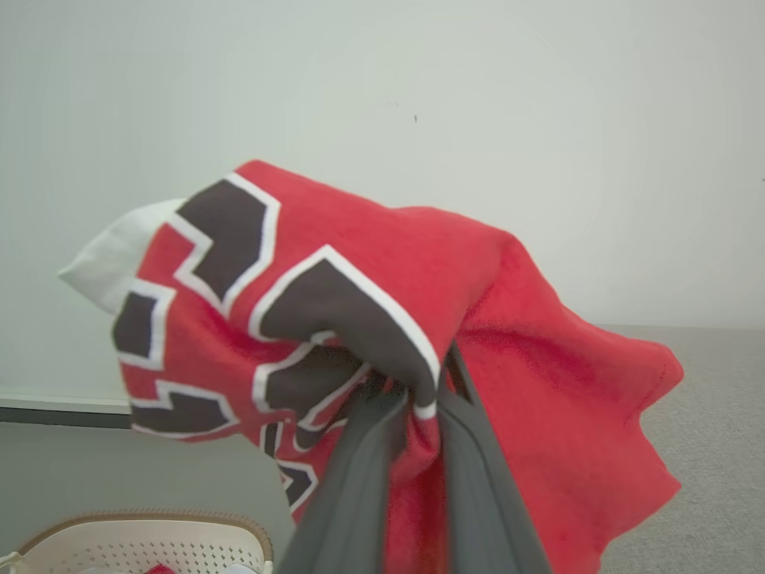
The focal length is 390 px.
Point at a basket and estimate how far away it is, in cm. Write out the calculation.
Position in the image: (127, 540)
Edges: (28, 541), (270, 541)
Span in pixels = 270 - 28 = 242 px
True span ≈ 28.1 cm
Distance from the camera = focal length · true span / span in pixels = 390 · 28.1 / 242 = 45.3 cm
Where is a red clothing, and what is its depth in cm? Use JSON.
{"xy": [304, 284], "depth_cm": 8.0}
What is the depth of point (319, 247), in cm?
8.3
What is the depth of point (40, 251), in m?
0.614
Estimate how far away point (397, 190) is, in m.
0.589
